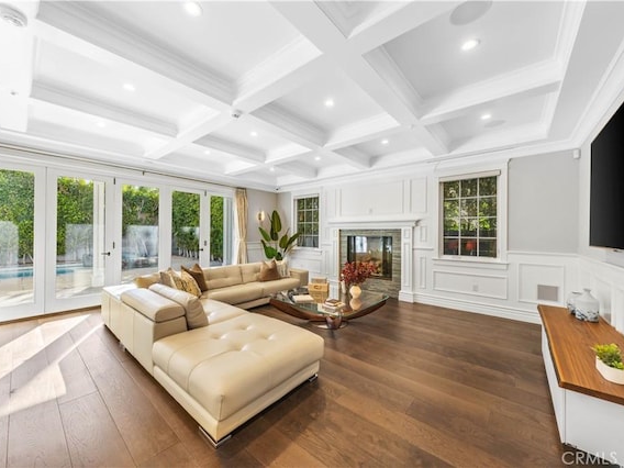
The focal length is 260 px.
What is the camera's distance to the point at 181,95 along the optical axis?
2.45 metres

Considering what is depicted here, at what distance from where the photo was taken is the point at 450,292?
15.1 ft

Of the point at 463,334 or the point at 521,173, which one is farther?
the point at 521,173

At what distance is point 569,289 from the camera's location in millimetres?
3751

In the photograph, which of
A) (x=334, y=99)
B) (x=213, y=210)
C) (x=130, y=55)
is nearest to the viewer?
(x=130, y=55)

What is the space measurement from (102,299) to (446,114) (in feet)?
15.6

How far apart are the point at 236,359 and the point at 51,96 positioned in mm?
3164

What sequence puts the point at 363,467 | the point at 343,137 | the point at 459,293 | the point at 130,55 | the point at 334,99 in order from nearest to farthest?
the point at 363,467 → the point at 130,55 → the point at 334,99 → the point at 343,137 → the point at 459,293

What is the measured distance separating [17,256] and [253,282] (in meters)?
3.39

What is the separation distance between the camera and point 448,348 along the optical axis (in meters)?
2.93

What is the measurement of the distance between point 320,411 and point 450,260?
3.70m

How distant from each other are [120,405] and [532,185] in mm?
5459

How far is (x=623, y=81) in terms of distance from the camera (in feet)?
6.98

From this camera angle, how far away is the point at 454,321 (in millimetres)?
3875

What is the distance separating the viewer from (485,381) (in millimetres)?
2285

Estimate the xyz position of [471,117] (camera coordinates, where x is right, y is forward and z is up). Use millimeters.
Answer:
(2031, 3455, 1497)

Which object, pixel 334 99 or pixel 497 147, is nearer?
pixel 334 99

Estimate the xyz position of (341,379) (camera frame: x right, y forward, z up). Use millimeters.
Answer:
(240, 2260, -1254)

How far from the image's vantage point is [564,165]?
3.80 meters

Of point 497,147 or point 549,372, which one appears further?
point 497,147

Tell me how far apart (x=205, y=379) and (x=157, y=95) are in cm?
285

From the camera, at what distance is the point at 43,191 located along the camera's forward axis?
3.69 metres

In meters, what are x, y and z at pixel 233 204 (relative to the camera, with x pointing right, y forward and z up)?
(-2.00, 6.46, 0.73)
